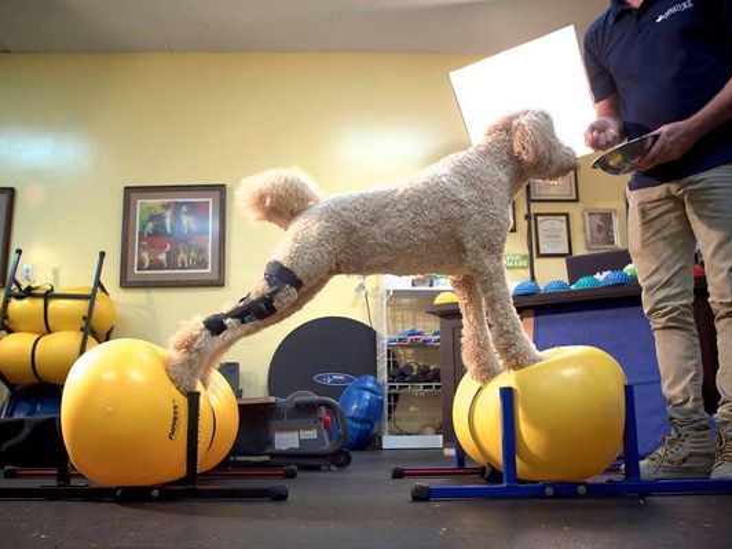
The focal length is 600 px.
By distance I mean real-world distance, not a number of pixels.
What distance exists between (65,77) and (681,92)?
404 centimetres

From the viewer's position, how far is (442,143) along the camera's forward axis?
4.13m

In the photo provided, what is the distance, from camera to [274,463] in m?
2.24

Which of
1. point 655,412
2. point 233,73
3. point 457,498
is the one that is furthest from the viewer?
point 233,73

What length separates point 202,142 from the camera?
13.4 ft

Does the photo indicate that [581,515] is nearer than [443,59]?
Yes

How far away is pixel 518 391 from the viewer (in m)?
1.22

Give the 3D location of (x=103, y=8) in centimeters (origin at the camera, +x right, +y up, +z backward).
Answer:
(-163, 165, -373)

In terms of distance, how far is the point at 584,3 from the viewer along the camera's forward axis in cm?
377

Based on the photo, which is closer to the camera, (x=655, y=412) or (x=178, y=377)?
(x=178, y=377)

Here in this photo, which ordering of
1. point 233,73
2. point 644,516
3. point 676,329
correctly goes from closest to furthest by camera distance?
1. point 644,516
2. point 676,329
3. point 233,73

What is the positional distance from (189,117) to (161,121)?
0.62 feet

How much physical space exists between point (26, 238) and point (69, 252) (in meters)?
0.30

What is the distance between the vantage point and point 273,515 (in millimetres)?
1123

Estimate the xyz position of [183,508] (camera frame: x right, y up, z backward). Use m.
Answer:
(-0.36, -0.47, -1.19)

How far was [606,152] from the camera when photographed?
1.40m

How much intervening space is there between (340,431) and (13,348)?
2121 mm

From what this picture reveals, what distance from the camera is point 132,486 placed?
127 cm

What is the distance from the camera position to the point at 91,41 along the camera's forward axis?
4.05 metres

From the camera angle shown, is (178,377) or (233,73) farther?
(233,73)

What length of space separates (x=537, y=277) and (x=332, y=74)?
2.00 metres

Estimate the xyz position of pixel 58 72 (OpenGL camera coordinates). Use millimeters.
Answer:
(-2133, 1403, -4154)

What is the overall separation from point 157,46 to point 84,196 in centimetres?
115
